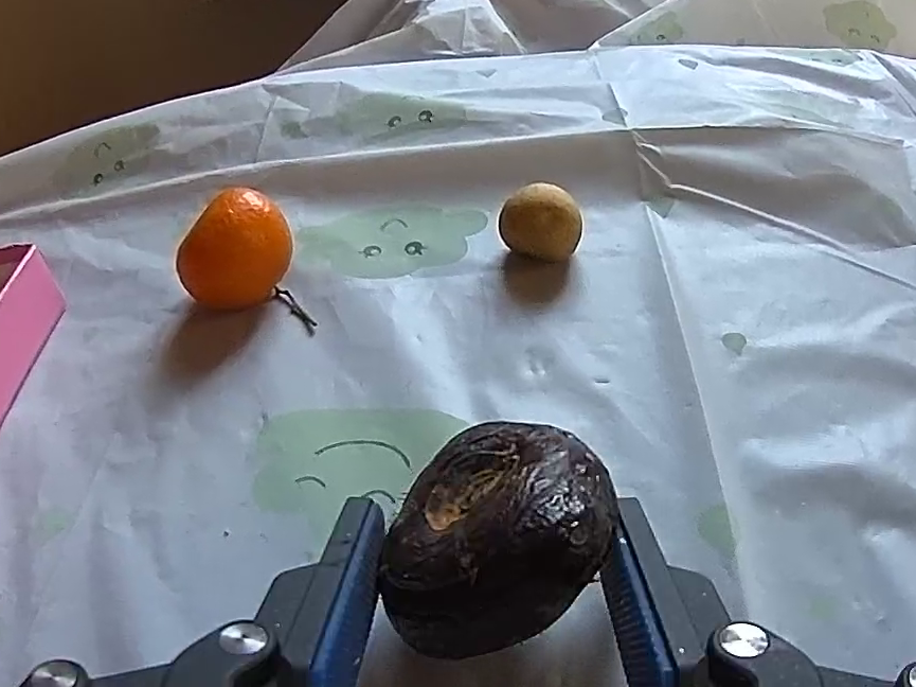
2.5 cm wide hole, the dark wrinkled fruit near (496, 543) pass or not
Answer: no
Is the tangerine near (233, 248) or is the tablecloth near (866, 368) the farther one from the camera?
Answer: The tangerine, it's more distant.
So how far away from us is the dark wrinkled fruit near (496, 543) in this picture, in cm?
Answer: Roughly 9.7 cm.
